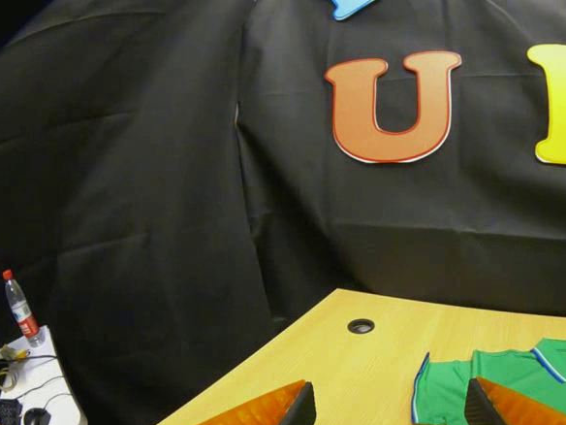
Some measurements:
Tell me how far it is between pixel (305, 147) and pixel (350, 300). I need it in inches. Looks like 16.1 in.
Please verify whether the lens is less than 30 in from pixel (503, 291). Yes.
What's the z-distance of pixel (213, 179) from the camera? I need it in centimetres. Pixel (213, 179) sits about 73.9 cm away.
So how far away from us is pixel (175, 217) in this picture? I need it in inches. Estimated at 27.3 in.
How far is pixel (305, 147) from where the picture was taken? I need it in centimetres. About 70.5 cm.
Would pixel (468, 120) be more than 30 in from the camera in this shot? No.
